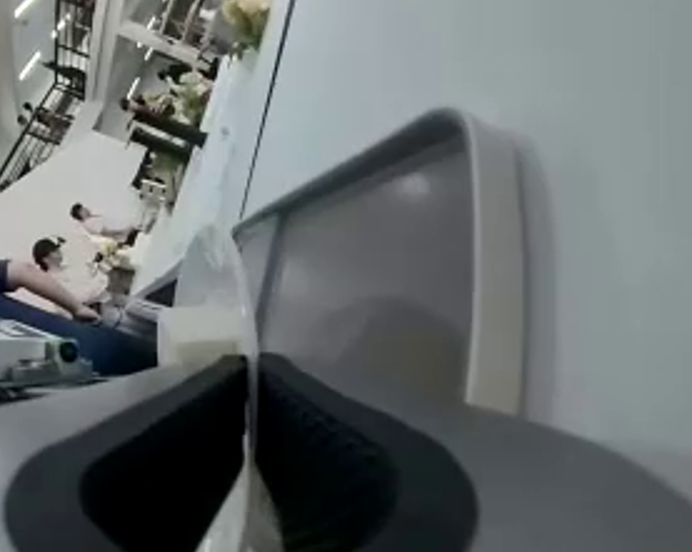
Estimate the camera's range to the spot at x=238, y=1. 0.691 meters.
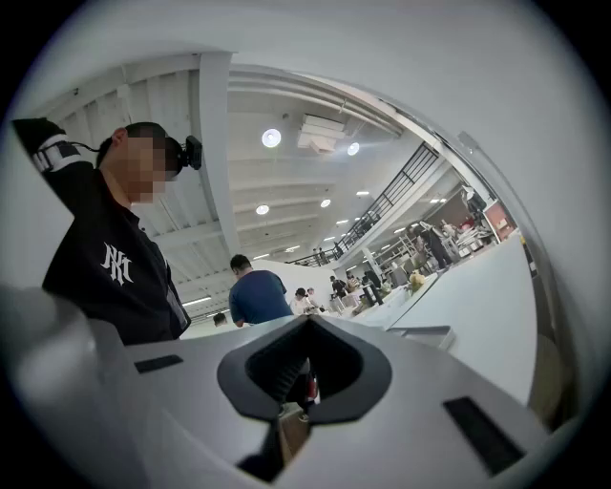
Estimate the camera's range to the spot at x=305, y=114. 2.798 meters.
